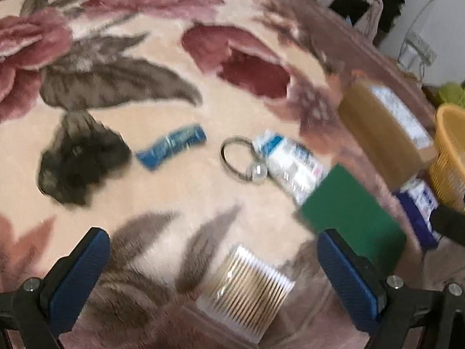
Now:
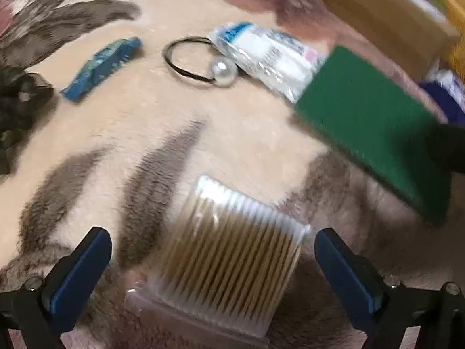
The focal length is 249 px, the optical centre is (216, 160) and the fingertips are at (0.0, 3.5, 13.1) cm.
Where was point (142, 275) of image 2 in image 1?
[192, 297]
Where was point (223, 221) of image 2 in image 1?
[246, 271]
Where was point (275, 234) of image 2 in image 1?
[274, 284]
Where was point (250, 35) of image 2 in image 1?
[281, 153]
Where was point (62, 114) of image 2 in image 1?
[137, 175]
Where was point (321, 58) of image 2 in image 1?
[324, 173]
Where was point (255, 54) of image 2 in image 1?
[282, 167]
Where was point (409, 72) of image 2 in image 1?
[388, 183]
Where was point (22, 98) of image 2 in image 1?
[112, 156]
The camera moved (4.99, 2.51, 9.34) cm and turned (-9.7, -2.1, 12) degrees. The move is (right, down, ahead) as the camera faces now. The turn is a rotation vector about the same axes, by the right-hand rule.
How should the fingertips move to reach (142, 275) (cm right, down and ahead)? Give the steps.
Same point in image 1: (192, 297)
Lens distortion: too large to triangulate
Estimated depth: about 12.8 cm
Right of the camera: about -4.2 cm
Down from the camera: about 6.6 cm
From the fingertips = (right, down, depth) - fingertips = (-4.2, 6.6, 12.8) - (0.0, 3.5, 13.1) = (-4.2, 3.1, -0.3) cm
Is that point where the fingertips would close? no
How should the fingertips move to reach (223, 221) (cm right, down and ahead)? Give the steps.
Same point in image 1: (246, 271)
Lens distortion: too large to triangulate
Estimated depth: about 12.8 cm
Right of the camera = (x - centre x) * depth / focal length = (223 - 216) * 12.8 / 249 = 0.4 cm
Down from the camera = (y - centre y) * depth / focal length = (221 - 160) * 12.8 / 249 = 3.1 cm
From the fingertips = (right, down, depth) - fingertips = (0.4, 3.1, 12.8) - (0.0, 3.5, 13.1) = (0.4, -0.4, -0.3) cm
Is that point where the fingertips would close? yes
